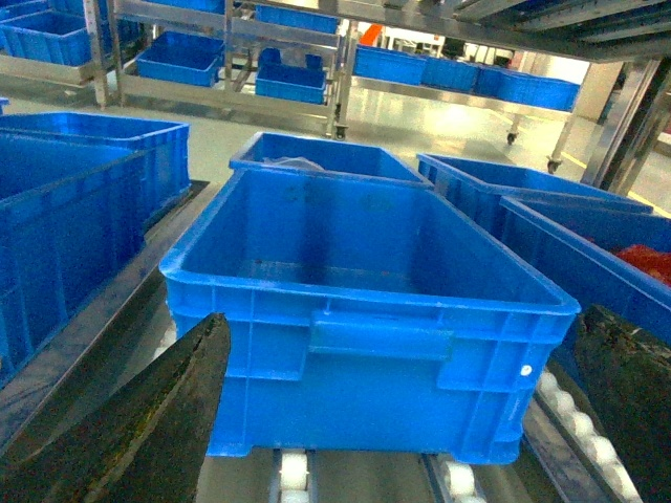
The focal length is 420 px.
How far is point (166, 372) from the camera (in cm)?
7.7
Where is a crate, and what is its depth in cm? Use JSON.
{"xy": [356, 304], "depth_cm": 29.0}
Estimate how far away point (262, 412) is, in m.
0.329
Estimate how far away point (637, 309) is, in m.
0.436
